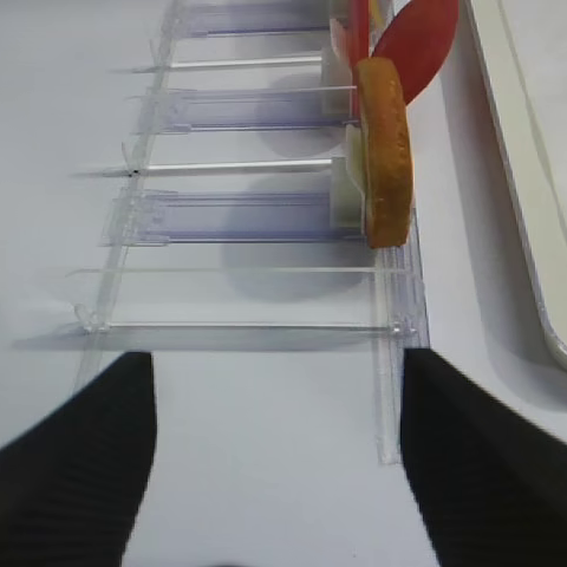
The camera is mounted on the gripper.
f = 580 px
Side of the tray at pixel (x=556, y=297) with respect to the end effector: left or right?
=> right
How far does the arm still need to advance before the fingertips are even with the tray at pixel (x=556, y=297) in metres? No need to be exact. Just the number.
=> 0.17
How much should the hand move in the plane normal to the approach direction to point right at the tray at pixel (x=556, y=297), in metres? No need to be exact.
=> right 0.15 / down 0.06
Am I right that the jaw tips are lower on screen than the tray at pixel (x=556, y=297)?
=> yes
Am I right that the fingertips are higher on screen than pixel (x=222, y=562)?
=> yes
